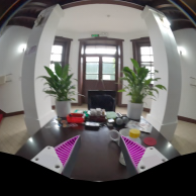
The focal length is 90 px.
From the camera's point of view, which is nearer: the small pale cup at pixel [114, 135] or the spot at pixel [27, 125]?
the small pale cup at pixel [114, 135]
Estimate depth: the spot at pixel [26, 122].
1.24 m
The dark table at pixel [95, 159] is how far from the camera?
0.33 m
